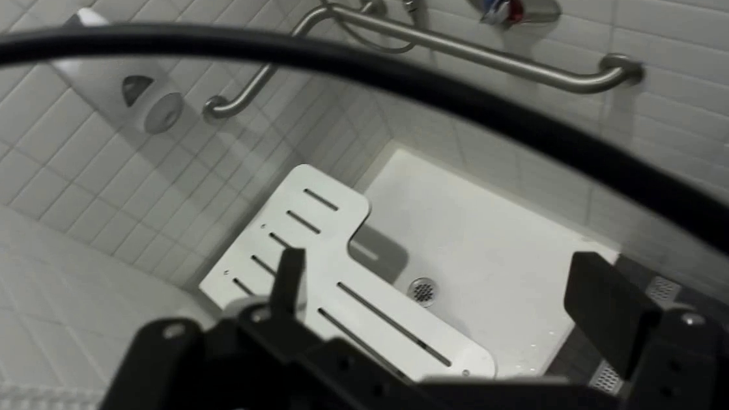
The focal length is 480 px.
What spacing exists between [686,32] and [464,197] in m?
1.25

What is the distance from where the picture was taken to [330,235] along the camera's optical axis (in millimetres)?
1521

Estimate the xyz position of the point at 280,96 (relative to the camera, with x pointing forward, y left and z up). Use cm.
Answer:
(153.0, 27.0, 34.7)

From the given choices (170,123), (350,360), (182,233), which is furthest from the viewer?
(182,233)

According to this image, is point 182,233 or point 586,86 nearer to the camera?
point 586,86

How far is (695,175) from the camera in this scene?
1.12 meters

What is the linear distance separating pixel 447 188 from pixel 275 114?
0.87 meters

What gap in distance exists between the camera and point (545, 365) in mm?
1647

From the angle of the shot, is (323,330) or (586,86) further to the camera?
(323,330)

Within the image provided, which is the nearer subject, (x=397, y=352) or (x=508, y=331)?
(x=397, y=352)

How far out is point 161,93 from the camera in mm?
1085

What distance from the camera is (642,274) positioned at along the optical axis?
168.6 cm

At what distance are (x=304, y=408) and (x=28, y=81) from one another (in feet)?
3.71

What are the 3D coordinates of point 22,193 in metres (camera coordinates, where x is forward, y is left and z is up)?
(1.035, 0.757, 0.025)

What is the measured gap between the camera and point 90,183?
1.15 metres

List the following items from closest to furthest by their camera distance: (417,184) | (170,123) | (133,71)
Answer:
(133,71) → (170,123) → (417,184)

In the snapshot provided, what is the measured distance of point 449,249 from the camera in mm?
1957

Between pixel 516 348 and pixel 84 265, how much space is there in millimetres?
1387

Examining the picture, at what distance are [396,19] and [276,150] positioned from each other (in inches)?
23.11

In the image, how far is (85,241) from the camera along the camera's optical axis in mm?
1204

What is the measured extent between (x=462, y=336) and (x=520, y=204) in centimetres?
86.2

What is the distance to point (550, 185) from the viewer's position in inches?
64.14

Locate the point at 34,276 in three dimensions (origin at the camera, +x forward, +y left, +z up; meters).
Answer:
(0.790, 0.559, -0.121)
